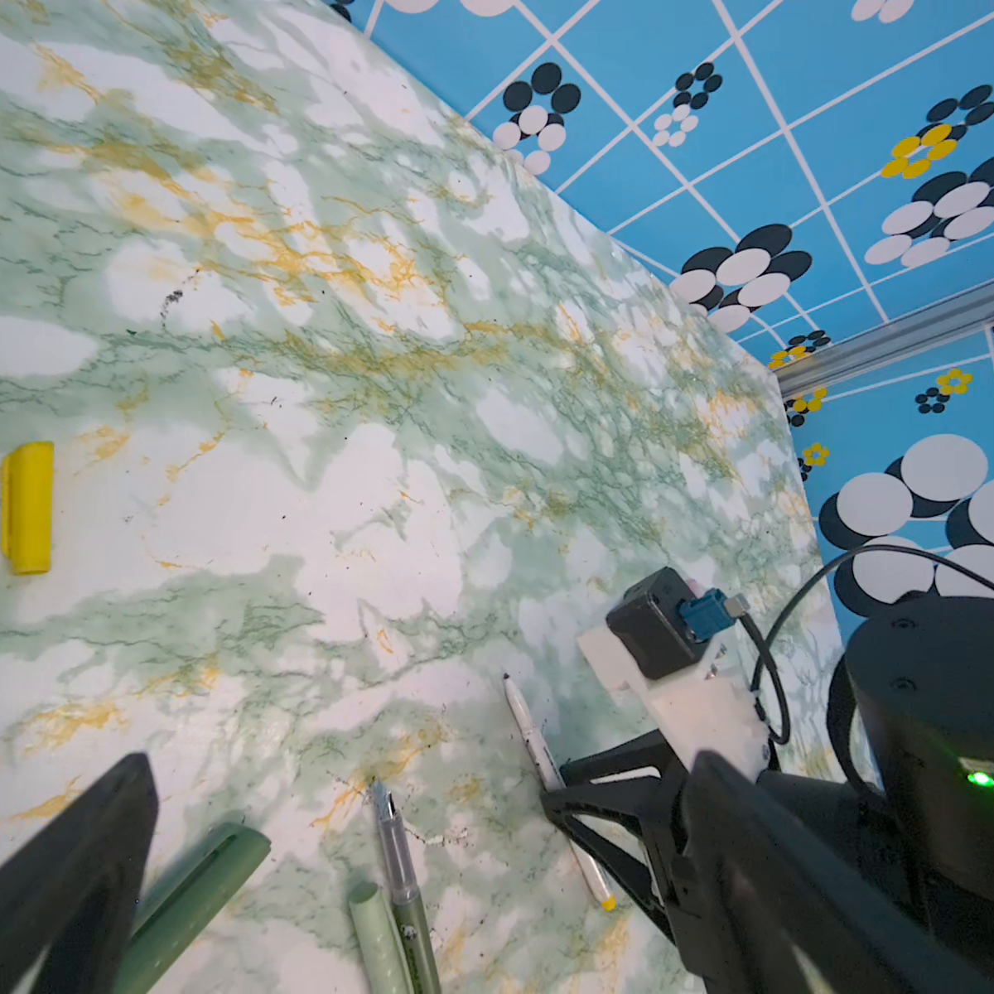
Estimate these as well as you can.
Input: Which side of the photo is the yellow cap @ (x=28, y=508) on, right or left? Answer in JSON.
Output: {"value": "left"}
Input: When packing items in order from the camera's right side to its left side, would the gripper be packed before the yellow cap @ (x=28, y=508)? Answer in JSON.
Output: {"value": "yes"}
